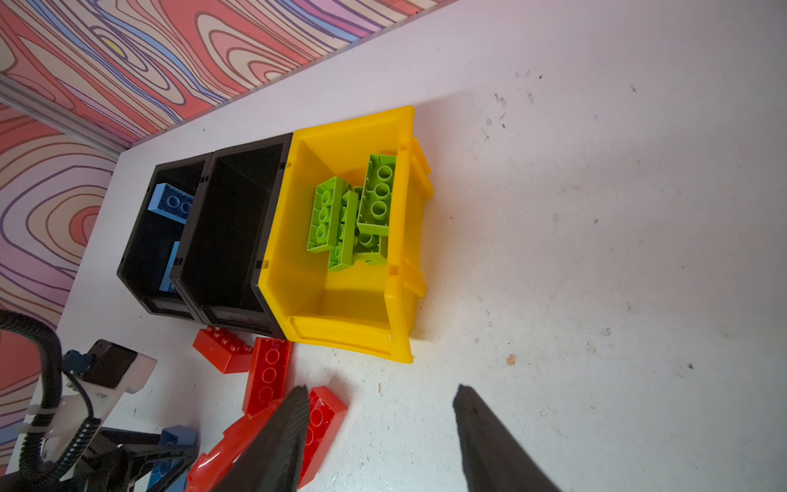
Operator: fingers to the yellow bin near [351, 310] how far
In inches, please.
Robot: 7.1
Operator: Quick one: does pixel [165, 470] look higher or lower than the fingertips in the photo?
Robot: lower
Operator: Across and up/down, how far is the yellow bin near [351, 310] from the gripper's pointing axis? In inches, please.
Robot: left 1.3 and down 3.4
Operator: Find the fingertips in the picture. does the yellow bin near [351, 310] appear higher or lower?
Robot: higher
